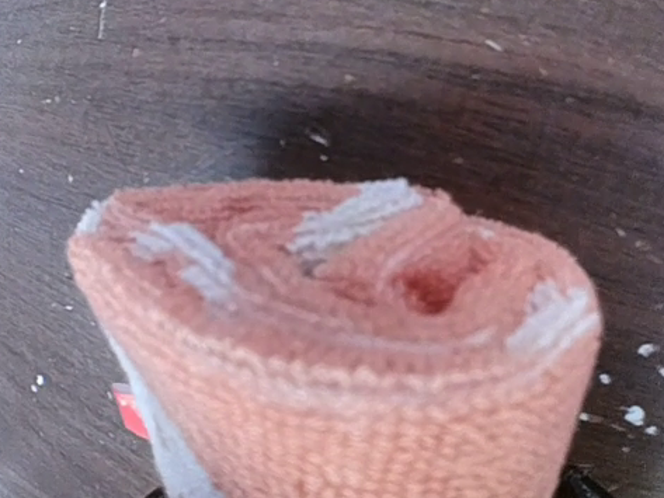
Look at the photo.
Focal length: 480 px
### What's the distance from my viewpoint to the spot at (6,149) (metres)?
0.12

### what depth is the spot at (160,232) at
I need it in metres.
0.06

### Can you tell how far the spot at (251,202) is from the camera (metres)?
0.06

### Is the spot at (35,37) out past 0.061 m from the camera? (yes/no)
yes

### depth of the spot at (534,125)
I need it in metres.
0.07

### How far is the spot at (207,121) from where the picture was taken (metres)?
0.09

